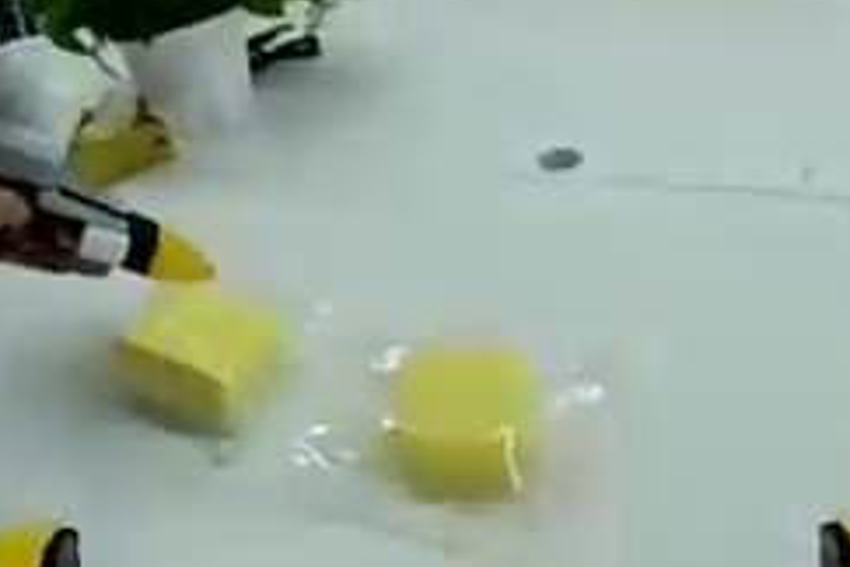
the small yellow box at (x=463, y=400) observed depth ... 35.2 cm.
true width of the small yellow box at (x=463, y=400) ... 7.5 cm.
